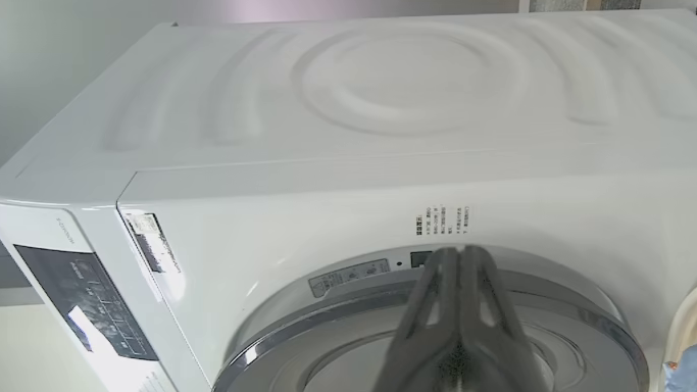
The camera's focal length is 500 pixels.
> Which of the spot at pixel (180, 170) or the spot at pixel (313, 95) is the shorter distance from the camera? Use a full sentence.
Between the spot at pixel (180, 170) and the spot at pixel (313, 95), the lens is nearest to the spot at pixel (180, 170).
> For the spot at pixel (84, 136) and the spot at pixel (155, 11), whose distance to the camera is larger? Use a full sentence.
Looking at the spot at pixel (84, 136) and the spot at pixel (155, 11), the one further back is the spot at pixel (155, 11).
> Could you estimate how far the spot at pixel (72, 72) is from the camera? In centimetres, please. Use a full sentence.
The spot at pixel (72, 72) sits 140.3 centimeters from the camera.
> What's the distance to the spot at pixel (120, 310) from the camera position? In centimetres, please. Use a full sentence.
Measured from the camera, the spot at pixel (120, 310) is 53.1 centimeters away.
> What's the spatial distance between the spot at pixel (313, 95) and the spot at pixel (155, 11)? In centimetres, please. Use a full sentence.
From the spot at pixel (313, 95) to the spot at pixel (155, 11) it is 90.9 centimeters.
> Tell me the distance between the camera and the spot at pixel (13, 343). In centimetres, please. Use a full sentence.
The estimated depth of the spot at pixel (13, 343) from the camera is 170.0 centimeters.
> Measure the spot at pixel (180, 170) to the spot at pixel (120, 310), straight line. In centimetres, please. Use a full sentence.
As the crow flies, the spot at pixel (180, 170) to the spot at pixel (120, 310) is 15.8 centimeters.
